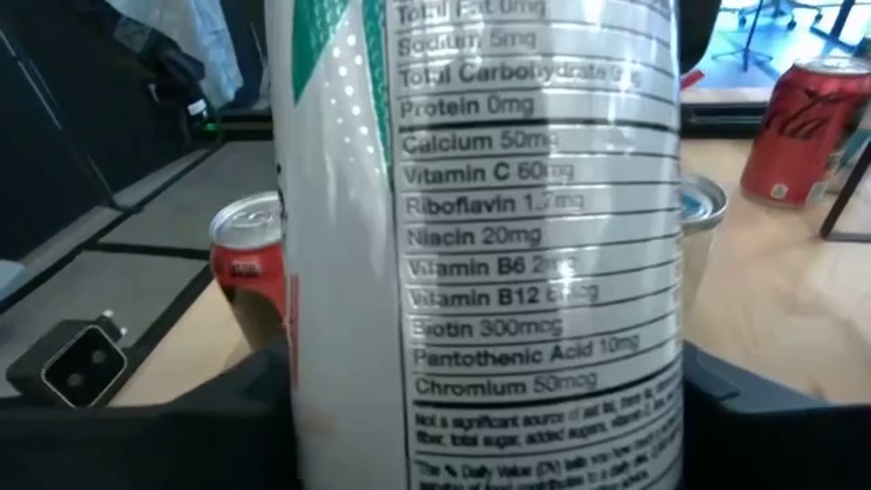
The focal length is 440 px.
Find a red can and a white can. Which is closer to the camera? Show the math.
Red can: at (821, 89), depth ≈ 35.2 cm
White can: at (477, 115), depth ≈ 4.9 cm
Comparison: 4.9 < 35.2
Answer: white can
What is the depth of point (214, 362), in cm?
31.8
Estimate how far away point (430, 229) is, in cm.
5.0
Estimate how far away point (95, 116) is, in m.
2.307
